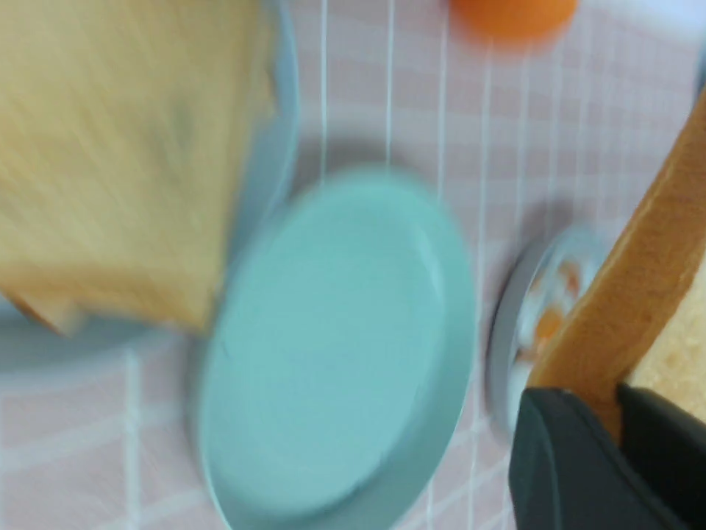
What's the z-distance of the spot at (201, 491) from the camera? Report lengths in centimetres. -> 26.0 cm.
Could you estimate how far the spot at (669, 335) is from the camera? Report lengths in centimetres. -> 12.0 cm.
What's the difference between how far the spot at (327, 229) is and how far the spot at (156, 228) is from the camera? Report lengths in centimetres. -> 10.8 cm.
Taking depth into account, what's the distance between the spot at (201, 491) and the spot at (156, 228)? Report lengths in centimetres. -> 11.9 cm.
